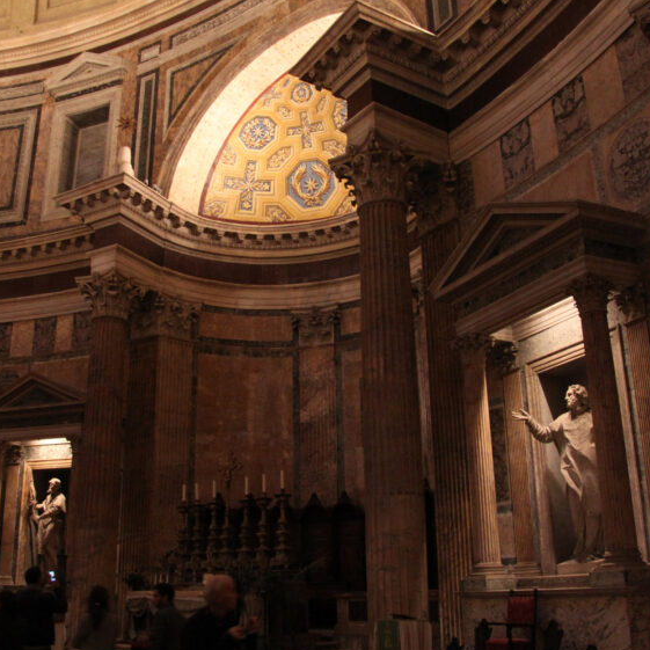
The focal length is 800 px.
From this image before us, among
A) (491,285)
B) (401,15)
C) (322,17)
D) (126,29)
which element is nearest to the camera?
(491,285)

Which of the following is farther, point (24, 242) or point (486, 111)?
point (24, 242)

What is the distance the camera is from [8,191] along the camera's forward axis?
19644 mm

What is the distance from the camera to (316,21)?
16.5 metres

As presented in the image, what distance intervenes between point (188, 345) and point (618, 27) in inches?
428

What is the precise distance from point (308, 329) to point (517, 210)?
9519 mm

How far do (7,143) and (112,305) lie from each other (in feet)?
23.7

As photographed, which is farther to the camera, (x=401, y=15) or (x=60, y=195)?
(x=60, y=195)

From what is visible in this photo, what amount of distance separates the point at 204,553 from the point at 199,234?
23.3 ft

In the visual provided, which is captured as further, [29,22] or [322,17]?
[29,22]

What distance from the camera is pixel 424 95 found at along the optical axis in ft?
38.4

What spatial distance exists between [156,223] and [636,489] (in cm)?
1172

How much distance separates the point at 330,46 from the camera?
1160cm

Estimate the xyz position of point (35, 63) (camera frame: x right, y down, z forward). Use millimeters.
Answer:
(-7549, -6824, 20690)

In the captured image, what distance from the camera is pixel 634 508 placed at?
28.0 ft

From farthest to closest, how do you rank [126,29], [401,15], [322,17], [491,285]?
[126,29] > [322,17] > [401,15] > [491,285]

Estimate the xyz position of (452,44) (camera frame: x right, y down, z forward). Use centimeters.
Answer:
(185, -408, 1156)

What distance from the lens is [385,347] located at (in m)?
10.3

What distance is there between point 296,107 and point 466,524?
489 inches

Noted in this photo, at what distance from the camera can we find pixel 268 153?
19752mm

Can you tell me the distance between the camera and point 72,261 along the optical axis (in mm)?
17982

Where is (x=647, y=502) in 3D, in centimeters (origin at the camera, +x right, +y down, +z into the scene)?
(336, 185, 836)

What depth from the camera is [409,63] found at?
11.6m
